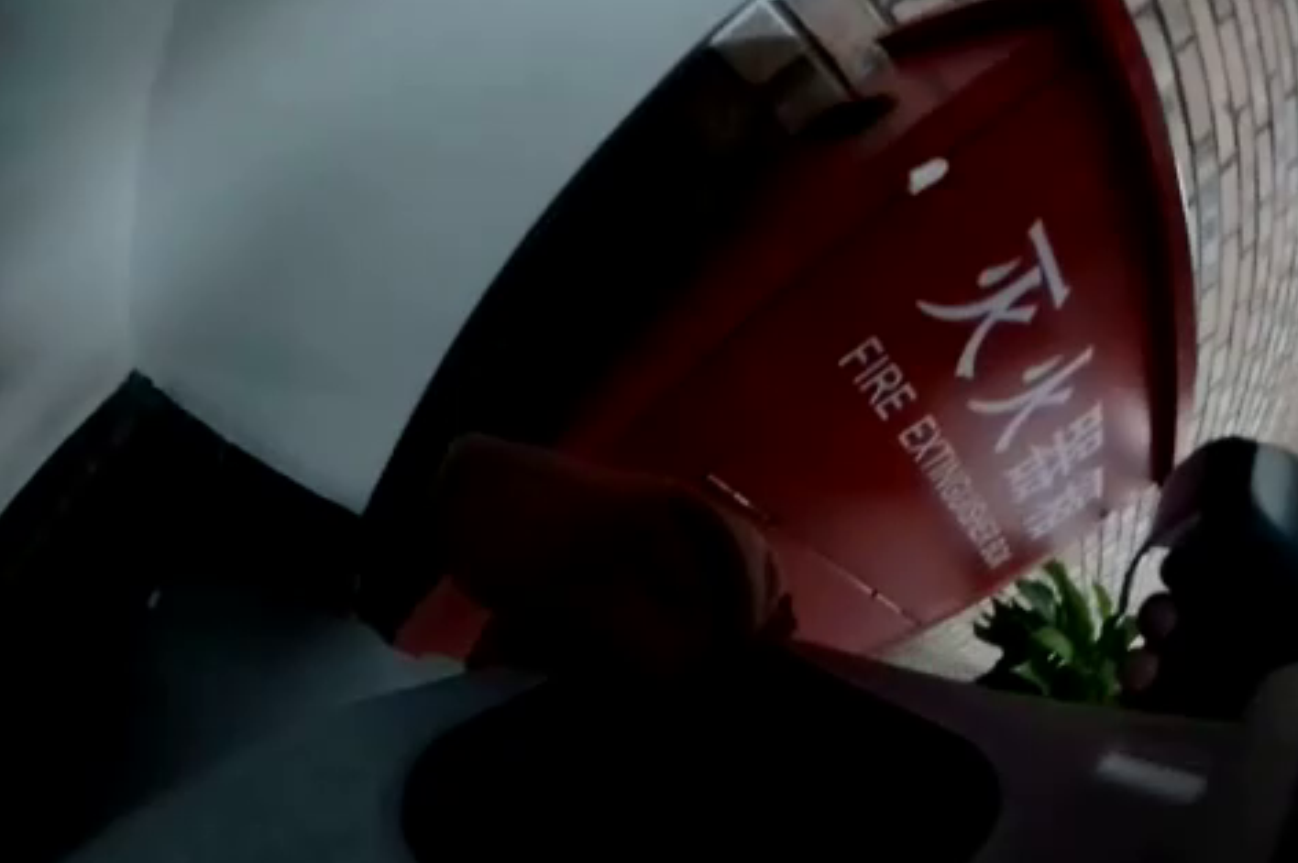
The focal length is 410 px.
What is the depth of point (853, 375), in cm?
15.7
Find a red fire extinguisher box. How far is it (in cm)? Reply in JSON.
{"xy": [980, 397], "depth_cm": 16.6}
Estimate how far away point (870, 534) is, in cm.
22.3
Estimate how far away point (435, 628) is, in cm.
27.8
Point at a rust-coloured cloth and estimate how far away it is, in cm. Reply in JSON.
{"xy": [598, 545], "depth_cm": 9.1}
